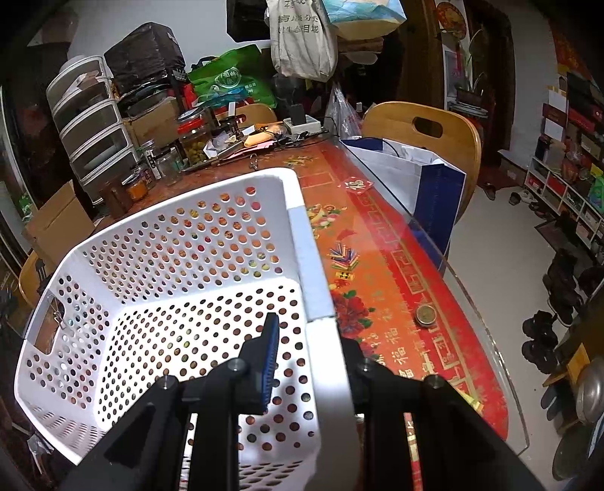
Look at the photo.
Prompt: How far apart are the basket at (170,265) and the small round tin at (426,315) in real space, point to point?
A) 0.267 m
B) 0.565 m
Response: A) 0.267 m

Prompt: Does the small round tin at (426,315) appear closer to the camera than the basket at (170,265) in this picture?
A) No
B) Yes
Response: B) Yes

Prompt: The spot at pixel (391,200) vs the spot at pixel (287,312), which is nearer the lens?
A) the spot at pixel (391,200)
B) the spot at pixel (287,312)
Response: B) the spot at pixel (287,312)

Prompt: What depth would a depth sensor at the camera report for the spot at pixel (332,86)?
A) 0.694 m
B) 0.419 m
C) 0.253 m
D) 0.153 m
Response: A) 0.694 m

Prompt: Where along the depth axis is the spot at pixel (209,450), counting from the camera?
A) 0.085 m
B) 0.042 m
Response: B) 0.042 m

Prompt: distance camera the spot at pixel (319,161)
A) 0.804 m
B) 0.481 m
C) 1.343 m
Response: B) 0.481 m

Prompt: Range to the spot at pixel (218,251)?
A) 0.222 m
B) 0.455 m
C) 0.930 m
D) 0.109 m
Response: A) 0.222 m

